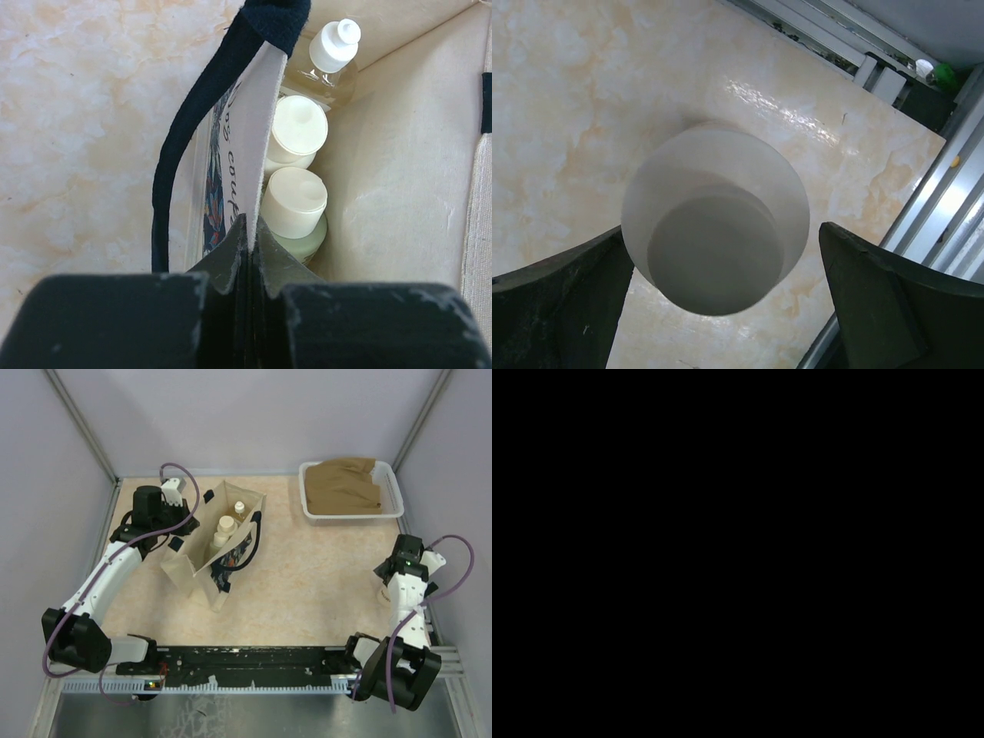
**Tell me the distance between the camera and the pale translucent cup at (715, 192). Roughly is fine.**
8 centimetres

